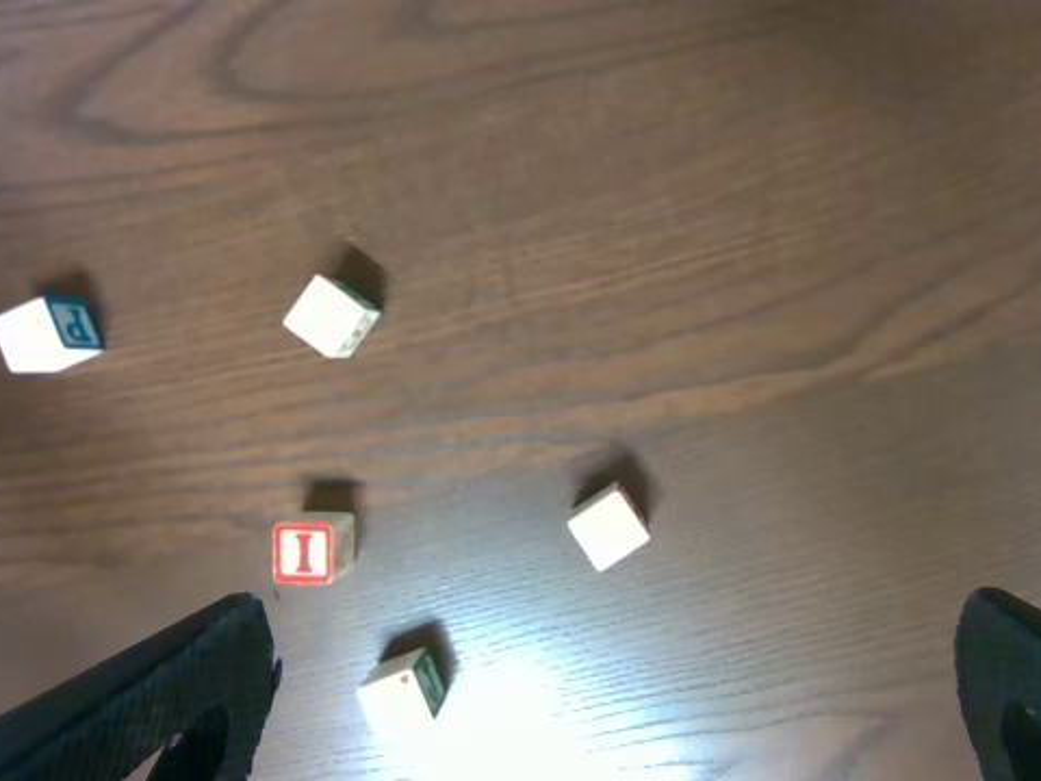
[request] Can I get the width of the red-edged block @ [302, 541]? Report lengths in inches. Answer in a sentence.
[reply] The real width of the red-edged block @ [302, 541] is roughly 1.2in.
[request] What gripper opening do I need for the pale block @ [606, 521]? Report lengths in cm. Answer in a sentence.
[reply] The real-world width of the pale block @ [606, 521] is close to 3.2cm.
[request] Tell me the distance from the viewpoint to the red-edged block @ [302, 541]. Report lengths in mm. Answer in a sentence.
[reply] Measured from the camera, the red-edged block @ [302, 541] is 349mm away.
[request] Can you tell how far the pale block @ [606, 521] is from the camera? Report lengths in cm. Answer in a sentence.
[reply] From the viewpoint of this photo, the pale block @ [606, 521] is 34.6cm away.
